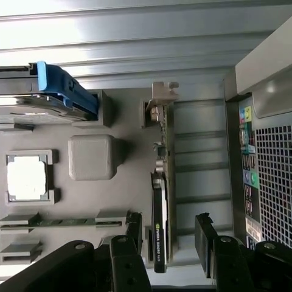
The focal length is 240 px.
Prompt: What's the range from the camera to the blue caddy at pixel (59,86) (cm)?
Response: ~14.4 cm

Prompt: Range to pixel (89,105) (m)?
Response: ~0.227 m

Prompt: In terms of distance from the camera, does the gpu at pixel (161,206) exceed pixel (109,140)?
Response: Yes

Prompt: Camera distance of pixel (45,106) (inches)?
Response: ~6.4 in

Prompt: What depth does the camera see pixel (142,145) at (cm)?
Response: ~29.3 cm

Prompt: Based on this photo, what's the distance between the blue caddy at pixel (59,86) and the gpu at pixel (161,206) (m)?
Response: ~0.133 m

